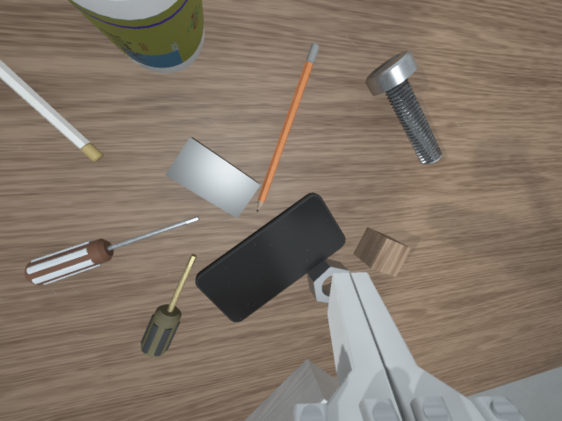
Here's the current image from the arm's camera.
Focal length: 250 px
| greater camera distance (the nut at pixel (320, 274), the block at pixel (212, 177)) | nut |
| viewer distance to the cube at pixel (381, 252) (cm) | 23.6 |
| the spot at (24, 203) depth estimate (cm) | 18.3 |
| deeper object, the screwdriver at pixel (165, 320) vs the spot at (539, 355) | spot at (539, 355) |
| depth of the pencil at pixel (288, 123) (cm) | 20.8 |
